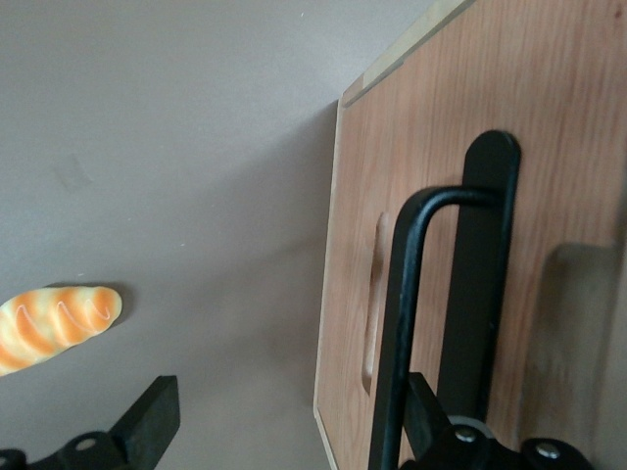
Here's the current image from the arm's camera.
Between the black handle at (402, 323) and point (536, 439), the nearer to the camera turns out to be point (536, 439).
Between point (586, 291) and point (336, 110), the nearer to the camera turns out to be point (586, 291).
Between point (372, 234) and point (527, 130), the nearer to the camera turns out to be point (527, 130).
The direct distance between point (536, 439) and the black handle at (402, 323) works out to forty-nine millimetres.
